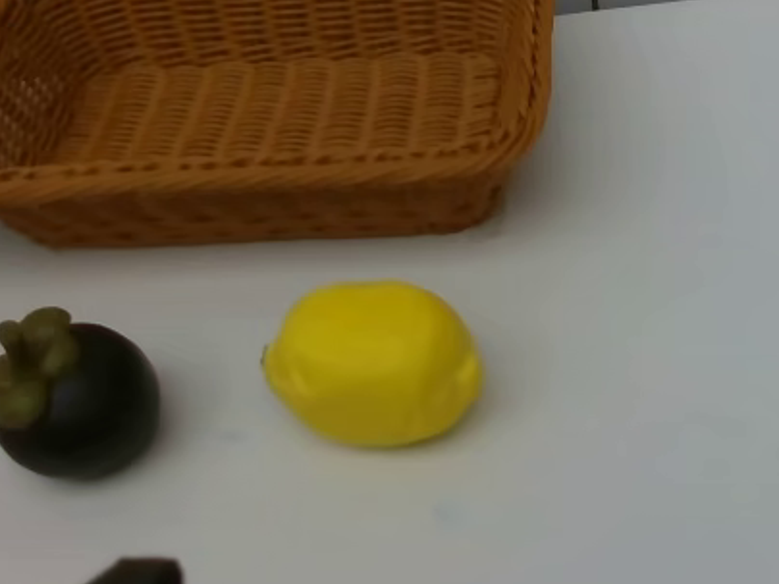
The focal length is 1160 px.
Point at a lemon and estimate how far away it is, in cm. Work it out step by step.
Pixel: (373, 361)
Endpoints: (265, 364), (479, 364)
Apparent size = 479 - 265 = 214 px
Actual size ≈ 8.4 cm
Depth = focal length · actual size / apparent size = 1160 · 8.4 / 214 = 45.5 cm
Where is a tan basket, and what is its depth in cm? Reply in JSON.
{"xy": [346, 87], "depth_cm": 63.3}
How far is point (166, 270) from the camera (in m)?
0.55
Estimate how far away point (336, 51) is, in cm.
64.9
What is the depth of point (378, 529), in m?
0.45
